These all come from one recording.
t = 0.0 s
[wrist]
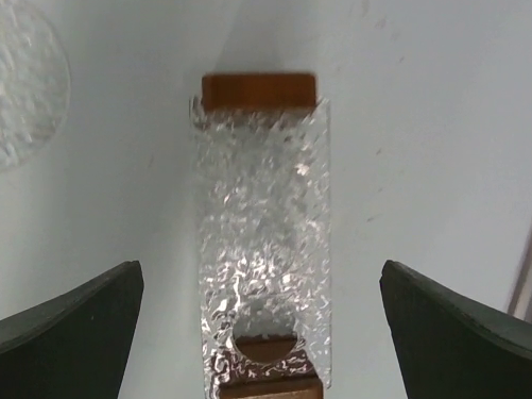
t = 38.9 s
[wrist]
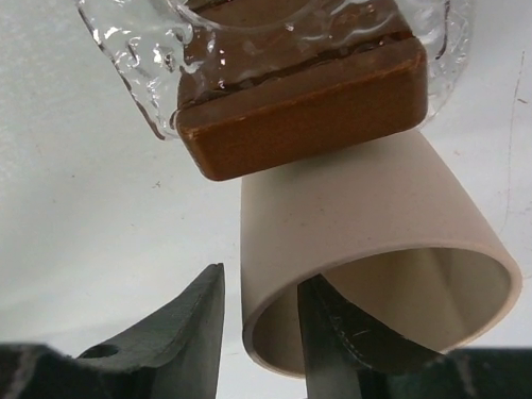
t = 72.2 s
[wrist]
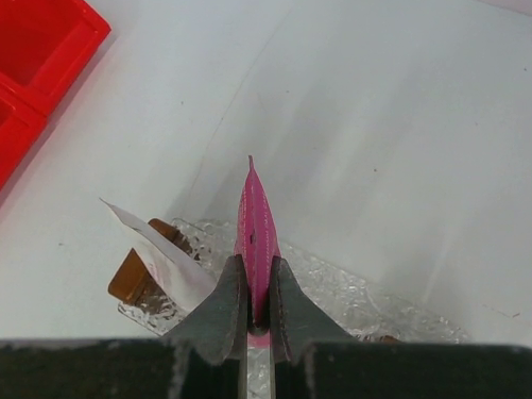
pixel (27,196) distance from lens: 397 mm
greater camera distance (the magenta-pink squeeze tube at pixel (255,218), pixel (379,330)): pixel (379,330)
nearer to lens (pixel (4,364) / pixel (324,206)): pixel (4,364)
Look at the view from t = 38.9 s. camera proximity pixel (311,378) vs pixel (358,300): pixel (311,378)
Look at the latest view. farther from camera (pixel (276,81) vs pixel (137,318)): pixel (276,81)
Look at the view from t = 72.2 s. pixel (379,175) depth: 377 mm
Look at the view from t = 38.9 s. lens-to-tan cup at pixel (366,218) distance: 99 mm
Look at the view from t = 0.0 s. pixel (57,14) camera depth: 265 mm
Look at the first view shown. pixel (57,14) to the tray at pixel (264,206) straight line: 181 mm
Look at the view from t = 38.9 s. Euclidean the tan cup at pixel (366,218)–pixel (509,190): 189 mm
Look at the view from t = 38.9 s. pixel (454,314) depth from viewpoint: 135 mm
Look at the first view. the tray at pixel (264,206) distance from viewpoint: 292 mm
